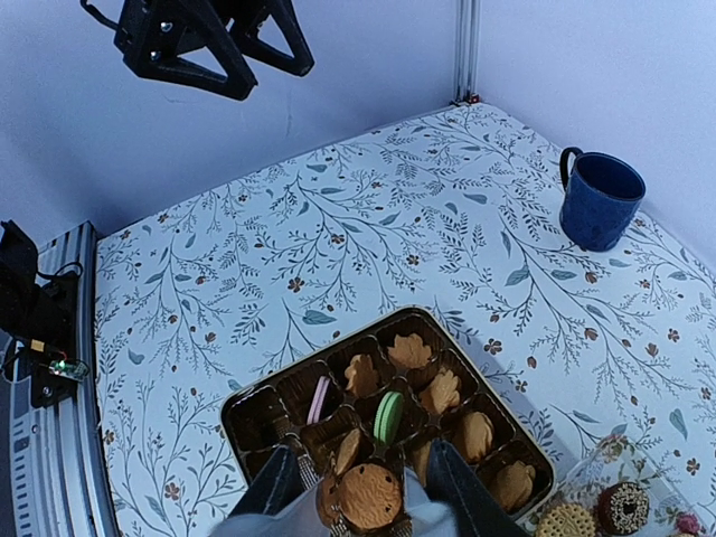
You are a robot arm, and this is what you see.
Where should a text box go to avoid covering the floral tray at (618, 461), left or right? Left
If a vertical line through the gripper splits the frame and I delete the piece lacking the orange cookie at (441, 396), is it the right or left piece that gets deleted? Left
